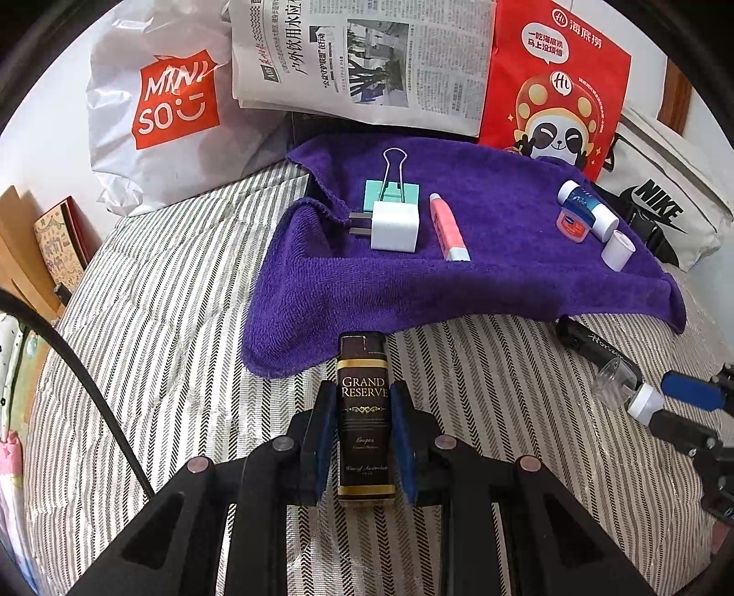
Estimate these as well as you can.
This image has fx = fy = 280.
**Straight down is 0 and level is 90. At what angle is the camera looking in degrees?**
40 degrees

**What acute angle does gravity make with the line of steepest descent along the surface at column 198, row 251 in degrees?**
90 degrees

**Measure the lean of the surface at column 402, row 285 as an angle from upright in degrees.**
13 degrees

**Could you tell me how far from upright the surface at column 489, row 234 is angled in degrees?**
89 degrees

